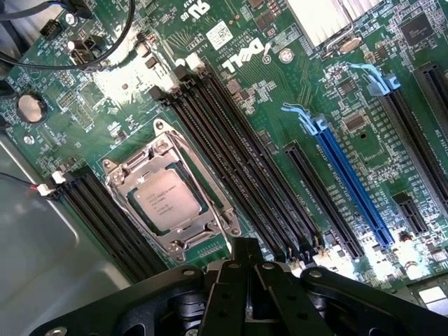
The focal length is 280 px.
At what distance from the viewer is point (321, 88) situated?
0.164 m

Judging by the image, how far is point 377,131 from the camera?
165 mm

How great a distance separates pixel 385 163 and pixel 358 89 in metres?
0.050

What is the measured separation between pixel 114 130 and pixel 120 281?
141mm

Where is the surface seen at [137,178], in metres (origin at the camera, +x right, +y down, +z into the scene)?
(-0.063, 0.005, 0.203)

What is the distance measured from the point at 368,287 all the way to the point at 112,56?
0.633 ft

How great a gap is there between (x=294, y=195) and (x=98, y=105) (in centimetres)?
15.4

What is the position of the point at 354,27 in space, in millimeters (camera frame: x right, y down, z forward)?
(71, -78, 149)

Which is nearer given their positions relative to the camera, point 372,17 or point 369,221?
point 372,17

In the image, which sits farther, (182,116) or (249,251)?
(182,116)

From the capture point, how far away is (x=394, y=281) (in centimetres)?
19.6

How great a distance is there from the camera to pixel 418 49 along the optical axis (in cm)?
14.7

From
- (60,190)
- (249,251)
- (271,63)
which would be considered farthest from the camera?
(60,190)

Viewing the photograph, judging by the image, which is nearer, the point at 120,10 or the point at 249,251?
the point at 249,251

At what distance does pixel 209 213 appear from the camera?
0.658 ft

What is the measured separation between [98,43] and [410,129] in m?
0.195

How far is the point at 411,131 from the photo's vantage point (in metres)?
0.155

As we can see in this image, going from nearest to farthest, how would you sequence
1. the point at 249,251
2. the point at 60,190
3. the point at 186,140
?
1. the point at 249,251
2. the point at 186,140
3. the point at 60,190

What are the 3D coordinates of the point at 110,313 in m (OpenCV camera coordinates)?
(-0.033, 0.041, 0.079)

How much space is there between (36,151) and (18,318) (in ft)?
0.407

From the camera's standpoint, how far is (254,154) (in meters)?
0.183

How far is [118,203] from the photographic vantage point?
0.218m

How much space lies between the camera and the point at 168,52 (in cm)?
17.5
